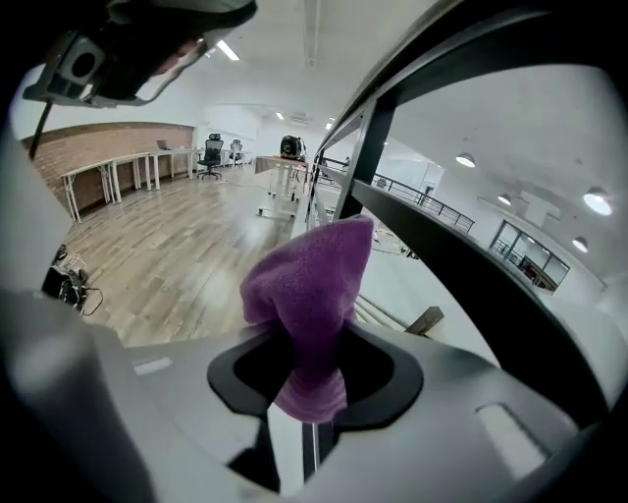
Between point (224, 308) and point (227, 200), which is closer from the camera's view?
point (224, 308)

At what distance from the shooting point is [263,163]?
166.2cm

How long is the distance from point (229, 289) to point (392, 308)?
2.04 meters

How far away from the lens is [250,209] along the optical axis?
204.8 centimetres

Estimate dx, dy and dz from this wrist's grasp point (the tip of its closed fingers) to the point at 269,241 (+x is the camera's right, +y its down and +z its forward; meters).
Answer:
(-0.466, -0.103, 1.360)

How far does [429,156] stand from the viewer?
3.49 meters

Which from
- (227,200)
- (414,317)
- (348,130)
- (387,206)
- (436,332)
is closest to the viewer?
(387,206)

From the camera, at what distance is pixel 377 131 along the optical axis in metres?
0.20

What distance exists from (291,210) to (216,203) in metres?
1.19

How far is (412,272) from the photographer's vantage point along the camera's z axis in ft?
5.65

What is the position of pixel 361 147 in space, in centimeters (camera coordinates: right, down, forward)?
(7.7, -16.7, 21.9)

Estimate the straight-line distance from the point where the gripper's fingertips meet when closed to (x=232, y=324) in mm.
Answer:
810

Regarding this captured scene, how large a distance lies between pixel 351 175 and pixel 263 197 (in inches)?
106.67

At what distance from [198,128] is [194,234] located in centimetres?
452.6

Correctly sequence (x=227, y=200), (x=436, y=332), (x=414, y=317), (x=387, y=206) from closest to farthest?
(x=387, y=206), (x=436, y=332), (x=414, y=317), (x=227, y=200)

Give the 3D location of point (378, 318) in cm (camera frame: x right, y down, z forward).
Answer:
(98.5, 115.0, 210.7)

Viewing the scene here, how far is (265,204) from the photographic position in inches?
91.98

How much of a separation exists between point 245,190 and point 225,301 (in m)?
2.77

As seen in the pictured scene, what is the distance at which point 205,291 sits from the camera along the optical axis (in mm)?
797

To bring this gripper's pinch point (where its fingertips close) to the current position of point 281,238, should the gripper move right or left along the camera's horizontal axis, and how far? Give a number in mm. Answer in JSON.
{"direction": "left", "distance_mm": 364}

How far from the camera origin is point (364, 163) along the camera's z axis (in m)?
0.23

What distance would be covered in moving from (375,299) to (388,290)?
1.092 feet

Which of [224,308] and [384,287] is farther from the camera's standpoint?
[384,287]

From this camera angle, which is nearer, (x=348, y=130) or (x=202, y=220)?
(x=348, y=130)

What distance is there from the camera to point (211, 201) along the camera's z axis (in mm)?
2025

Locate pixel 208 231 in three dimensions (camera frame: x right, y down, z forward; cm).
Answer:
(-112.8, -15.5, 135.5)

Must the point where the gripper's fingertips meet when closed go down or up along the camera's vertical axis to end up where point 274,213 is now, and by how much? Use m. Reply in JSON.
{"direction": "up", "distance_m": 0.528}
